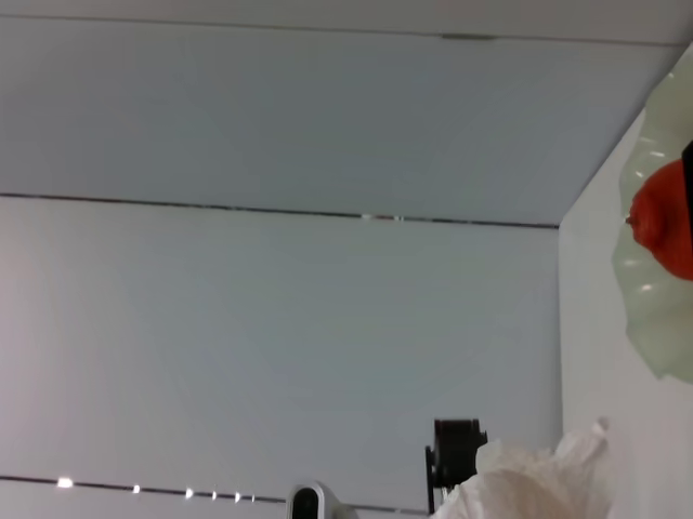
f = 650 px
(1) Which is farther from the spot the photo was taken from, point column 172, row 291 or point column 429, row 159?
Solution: point column 172, row 291
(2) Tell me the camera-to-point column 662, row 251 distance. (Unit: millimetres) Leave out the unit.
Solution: 464
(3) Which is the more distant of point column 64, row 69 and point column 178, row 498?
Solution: point column 178, row 498
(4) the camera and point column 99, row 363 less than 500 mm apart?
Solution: No.
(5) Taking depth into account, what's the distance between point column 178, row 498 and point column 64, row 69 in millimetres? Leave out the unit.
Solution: 567
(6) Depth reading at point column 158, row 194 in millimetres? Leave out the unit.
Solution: 970
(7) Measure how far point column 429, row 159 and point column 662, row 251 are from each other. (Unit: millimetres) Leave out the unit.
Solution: 389
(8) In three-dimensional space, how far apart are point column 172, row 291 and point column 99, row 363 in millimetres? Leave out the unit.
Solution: 144
